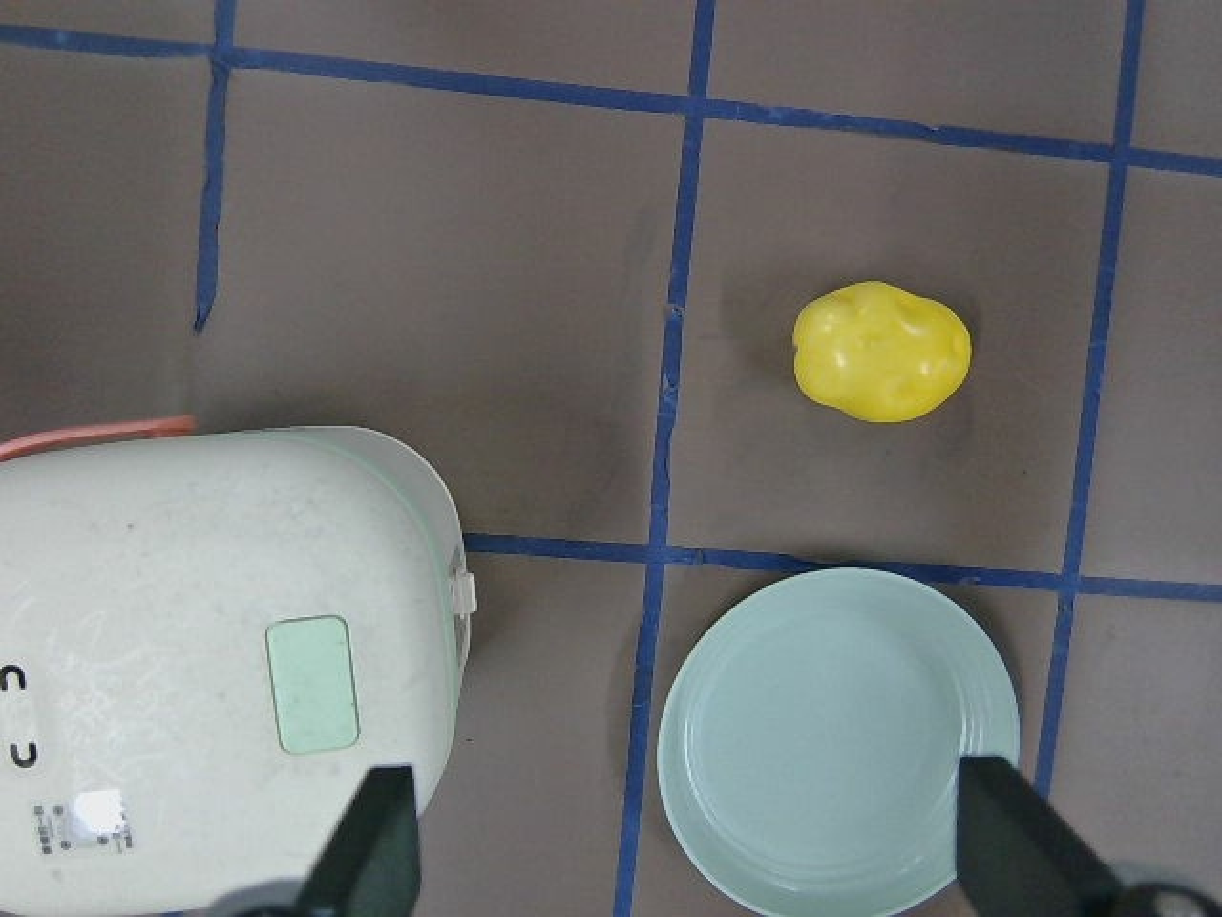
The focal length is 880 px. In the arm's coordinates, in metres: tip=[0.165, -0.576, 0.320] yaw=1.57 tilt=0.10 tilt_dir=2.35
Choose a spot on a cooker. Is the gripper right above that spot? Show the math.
Cooker: pixel (210, 650)
Going straight down, the gripper lands at: (599, 551)
Gap right in the picture ≈ -0.136 m
Gap up in the picture ≈ -0.005 m
Picture right, in the arm's axes = (cos(yaw), sin(yaw)) = (cos(1.57), sin(1.57)) = (0.001, 1.000)
Picture up, in the arm's axes = (-sin(yaw), cos(yaw)) = (-1.000, 0.001)
Move = gap right * picture right + gap up * picture up = -0.136 * (0.001, 1.000) + (-0.005) * (-1.000, 0.001) = (0.005, -0.136) m
New position = tip + move = (0.165, -0.576) + (0.005, -0.136) = (0.170, -0.712) m
Distance to move = sqrt(0.005^2 + (-0.136)^2) = 0.136 m
Lined up (within 0.02 m)? 0.136 >= 0.02, so no
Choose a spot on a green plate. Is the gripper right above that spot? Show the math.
Green plate: pixel (839, 746)
Going straight down, the gripper lands at: (599, 551)
Gap right in the picture ≈ 0.132 m
Gap up in the picture ≈ -0.112 m
Picture right, in the arm's axes = (cos(yaw), sin(yaw)) = (cos(1.57), sin(1.57)) = (0.001, 1.000)
Picture up, in the arm's axes = (-sin(yaw), cos(yaw)) = (-1.000, 0.001)
Move = gap right * picture right + gap up * picture up = 0.132 * (0.001, 1.000) + (-0.112) * (-1.000, 0.001) = (0.112, 0.132) m
New position = tip + move = (0.165, -0.576) + (0.112, 0.132) = (0.277, -0.444) m
Distance to move = sqrt(0.112^2 + 0.132^2) = 0.173 m
Lined up (within 0.02 m)? 0.173 >= 0.02, so no
